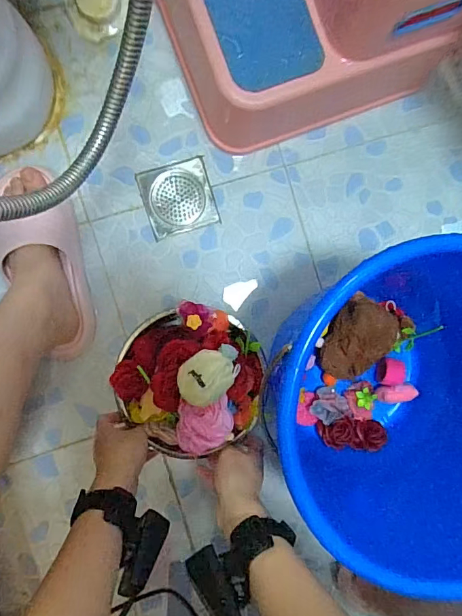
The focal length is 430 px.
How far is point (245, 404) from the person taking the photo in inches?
20.71

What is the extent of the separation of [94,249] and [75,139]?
0.16 meters

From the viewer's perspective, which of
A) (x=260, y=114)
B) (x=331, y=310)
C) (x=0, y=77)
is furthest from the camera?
(x=260, y=114)

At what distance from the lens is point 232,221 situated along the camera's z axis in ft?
2.07

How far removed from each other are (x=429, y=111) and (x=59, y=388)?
2.260 feet

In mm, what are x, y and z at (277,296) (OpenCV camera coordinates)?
(71, -17, 647)

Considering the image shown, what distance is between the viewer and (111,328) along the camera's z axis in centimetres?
61.7

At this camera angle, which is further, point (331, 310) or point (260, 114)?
point (260, 114)

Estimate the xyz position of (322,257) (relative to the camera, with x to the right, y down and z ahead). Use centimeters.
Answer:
(14.0, -7.7, 65.1)

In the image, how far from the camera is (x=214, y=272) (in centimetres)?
63.3

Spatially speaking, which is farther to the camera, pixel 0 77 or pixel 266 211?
pixel 266 211

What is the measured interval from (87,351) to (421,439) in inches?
18.89

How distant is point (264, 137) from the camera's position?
62.3cm

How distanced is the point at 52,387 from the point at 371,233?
1.725 ft

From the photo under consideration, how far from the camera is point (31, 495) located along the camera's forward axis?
0.60 metres

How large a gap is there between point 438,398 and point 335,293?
32.7 cm

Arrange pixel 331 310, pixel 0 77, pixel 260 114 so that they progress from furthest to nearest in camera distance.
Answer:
pixel 260 114
pixel 0 77
pixel 331 310

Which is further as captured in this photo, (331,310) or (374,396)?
(374,396)

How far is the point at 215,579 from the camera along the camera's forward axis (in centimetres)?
39.4

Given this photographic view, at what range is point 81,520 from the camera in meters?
0.36

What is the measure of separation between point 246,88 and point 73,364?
17.07 inches

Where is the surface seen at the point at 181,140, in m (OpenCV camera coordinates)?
(-0.074, -0.247, 0.627)

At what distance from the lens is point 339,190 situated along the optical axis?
0.64 metres
